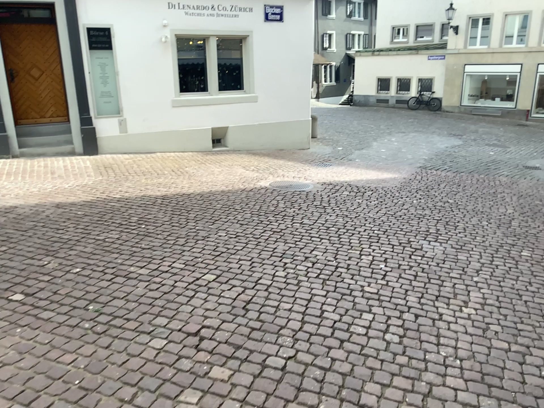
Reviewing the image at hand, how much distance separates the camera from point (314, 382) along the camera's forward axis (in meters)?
2.36

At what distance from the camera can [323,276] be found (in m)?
3.73

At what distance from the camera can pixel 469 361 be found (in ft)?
8.63

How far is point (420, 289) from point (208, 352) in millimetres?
1863

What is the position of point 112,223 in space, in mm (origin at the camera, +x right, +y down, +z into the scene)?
(-1700, 208, 4949)

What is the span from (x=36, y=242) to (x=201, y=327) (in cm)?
230

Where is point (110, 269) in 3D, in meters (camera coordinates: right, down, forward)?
(-1.27, 0.53, 3.66)

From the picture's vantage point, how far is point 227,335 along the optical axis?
2.76 m

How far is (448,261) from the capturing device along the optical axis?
4234 mm

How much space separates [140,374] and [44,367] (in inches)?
19.7

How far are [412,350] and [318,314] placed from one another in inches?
25.7

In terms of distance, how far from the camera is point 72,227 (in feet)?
15.6

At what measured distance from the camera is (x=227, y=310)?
3.08 m

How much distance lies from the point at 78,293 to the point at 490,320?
2893 mm

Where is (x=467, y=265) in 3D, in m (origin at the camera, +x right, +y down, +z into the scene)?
(1.84, 0.57, 4.15)

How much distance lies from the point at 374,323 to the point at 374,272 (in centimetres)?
93

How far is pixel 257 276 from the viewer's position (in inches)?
145

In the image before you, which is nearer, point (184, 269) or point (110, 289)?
point (110, 289)

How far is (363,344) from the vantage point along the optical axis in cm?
274
